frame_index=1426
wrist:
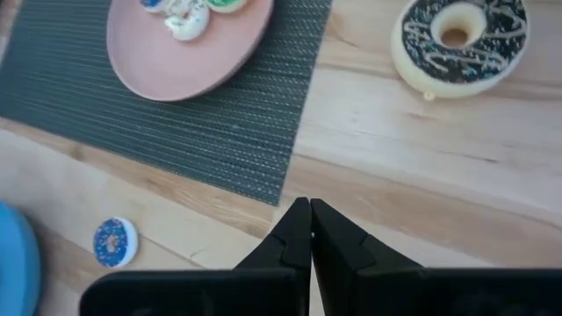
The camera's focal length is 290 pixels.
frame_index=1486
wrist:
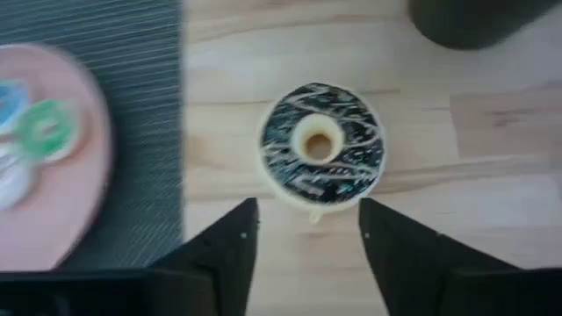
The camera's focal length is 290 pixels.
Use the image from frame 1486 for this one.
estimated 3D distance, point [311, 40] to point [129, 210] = 19 cm
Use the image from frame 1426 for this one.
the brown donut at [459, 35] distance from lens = 20 cm
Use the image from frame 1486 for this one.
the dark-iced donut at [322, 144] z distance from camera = 19 cm
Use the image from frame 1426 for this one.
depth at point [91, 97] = 34 cm
